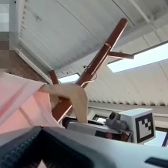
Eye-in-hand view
Q: Tell me the distance between the camera and the spot at pixel (124, 91). Reply in plain English.
A: In this image, the depth of the spot at pixel (124, 91) is roughly 303 cm.
Q: Does the spot at pixel (130, 24) appear closer to the camera than the spot at pixel (102, 30) in this picture?
A: yes
Q: depth of the spot at pixel (132, 92)
Reply in plain English.
A: The spot at pixel (132, 92) sits 288 cm from the camera.
Q: What's the camera depth reading for the spot at pixel (117, 8)? Reply in plain English.
A: Seen from the camera, the spot at pixel (117, 8) lies at a depth of 148 cm.
Q: What's the depth to the spot at pixel (115, 0)? Reply in plain English.
A: The spot at pixel (115, 0) sits 138 cm from the camera.
Q: Give the depth of the spot at pixel (93, 52) relative to the camera. Reply in plain English.
A: Seen from the camera, the spot at pixel (93, 52) lies at a depth of 243 cm.
